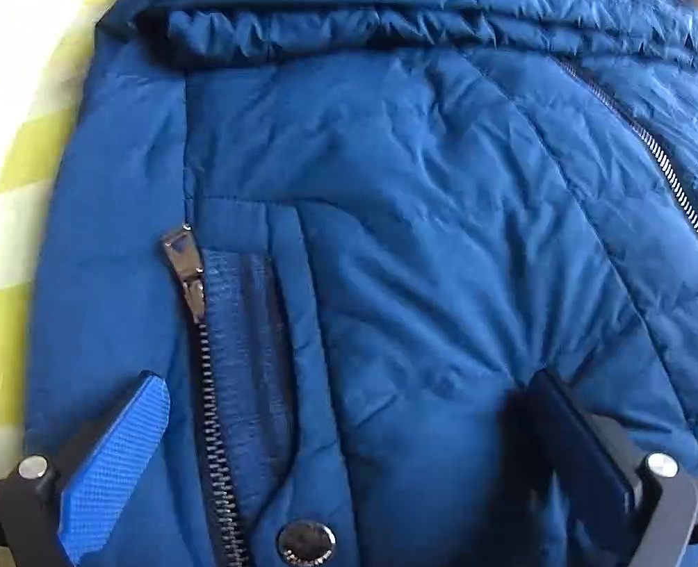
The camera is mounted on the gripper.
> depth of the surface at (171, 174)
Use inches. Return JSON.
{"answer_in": 5.3}
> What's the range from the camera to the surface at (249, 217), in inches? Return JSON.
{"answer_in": 4.9}
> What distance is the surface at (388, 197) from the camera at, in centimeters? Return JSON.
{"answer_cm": 12.3}
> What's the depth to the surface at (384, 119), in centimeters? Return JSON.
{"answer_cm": 14.2}
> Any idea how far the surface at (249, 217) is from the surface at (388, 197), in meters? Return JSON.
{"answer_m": 0.041}
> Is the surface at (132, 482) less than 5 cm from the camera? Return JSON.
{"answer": false}
